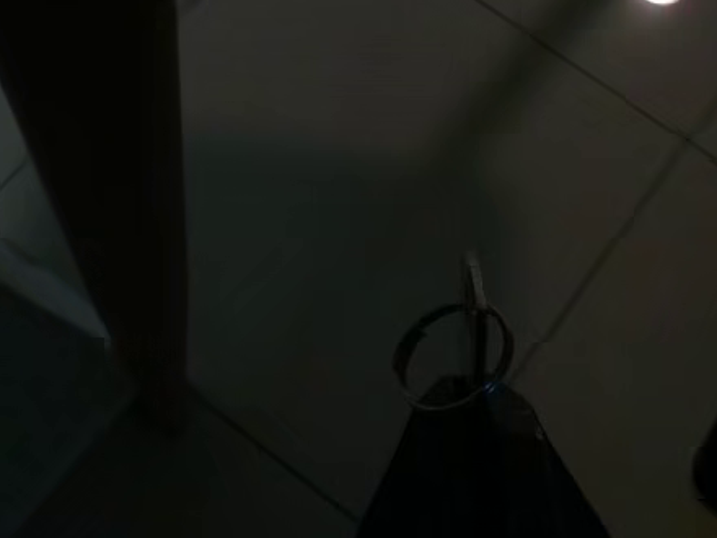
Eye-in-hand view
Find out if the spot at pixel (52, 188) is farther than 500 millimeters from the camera nope
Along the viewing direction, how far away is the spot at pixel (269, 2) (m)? 0.823 meters
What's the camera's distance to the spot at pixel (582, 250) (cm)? 71.7 centimeters
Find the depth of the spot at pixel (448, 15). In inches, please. 32.3 inches
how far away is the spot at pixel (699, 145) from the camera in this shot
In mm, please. 758 millimeters
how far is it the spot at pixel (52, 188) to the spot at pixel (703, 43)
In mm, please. 826 millimeters
